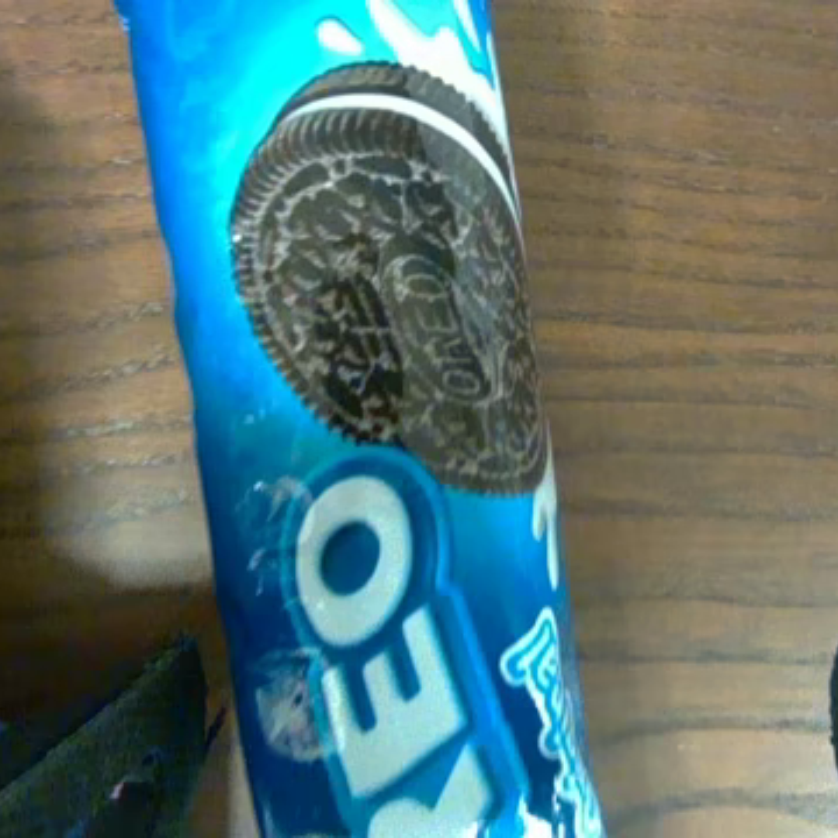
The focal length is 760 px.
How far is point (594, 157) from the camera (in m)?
0.12
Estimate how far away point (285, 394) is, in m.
0.08
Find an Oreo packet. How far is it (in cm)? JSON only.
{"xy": [324, 126], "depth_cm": 7.4}
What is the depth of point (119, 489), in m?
0.11
